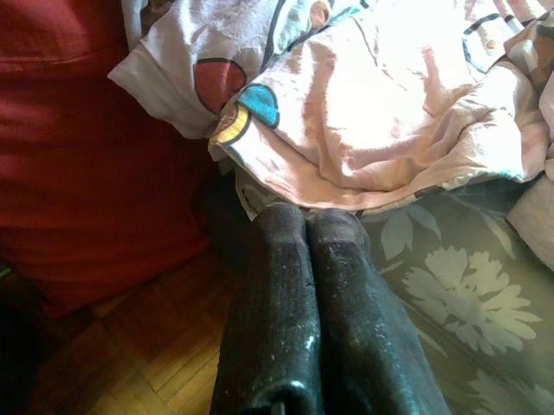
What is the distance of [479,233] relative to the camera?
1.033ft

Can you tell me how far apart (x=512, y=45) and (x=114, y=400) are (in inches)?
30.67

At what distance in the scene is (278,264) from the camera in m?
0.065

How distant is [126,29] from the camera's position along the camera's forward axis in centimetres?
37.0

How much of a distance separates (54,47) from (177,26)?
0.122 m

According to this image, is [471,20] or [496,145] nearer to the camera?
[496,145]

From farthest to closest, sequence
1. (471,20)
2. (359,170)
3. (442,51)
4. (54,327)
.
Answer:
(54,327) > (471,20) > (442,51) > (359,170)

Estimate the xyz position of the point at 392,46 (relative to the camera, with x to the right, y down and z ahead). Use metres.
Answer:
(0.138, -0.198, 0.415)

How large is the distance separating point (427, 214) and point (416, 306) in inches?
3.69

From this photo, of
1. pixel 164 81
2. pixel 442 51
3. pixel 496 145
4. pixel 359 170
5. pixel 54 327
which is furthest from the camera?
pixel 54 327

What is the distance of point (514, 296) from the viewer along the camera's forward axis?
300 millimetres

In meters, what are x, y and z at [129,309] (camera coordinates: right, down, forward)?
(-0.305, 0.202, 0.718)

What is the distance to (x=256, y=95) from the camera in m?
0.340

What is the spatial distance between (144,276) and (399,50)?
607 mm

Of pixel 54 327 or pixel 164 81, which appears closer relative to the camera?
pixel 164 81

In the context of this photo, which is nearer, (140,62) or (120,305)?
(140,62)

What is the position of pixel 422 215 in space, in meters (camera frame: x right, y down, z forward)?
(0.137, 0.005, 0.329)

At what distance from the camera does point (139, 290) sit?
0.737 meters

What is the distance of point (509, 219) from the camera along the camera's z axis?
0.309 m

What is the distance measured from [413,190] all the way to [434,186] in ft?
0.054

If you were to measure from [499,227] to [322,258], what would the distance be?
0.309 metres

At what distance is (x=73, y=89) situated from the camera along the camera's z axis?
1.267ft

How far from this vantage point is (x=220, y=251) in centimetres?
74.7
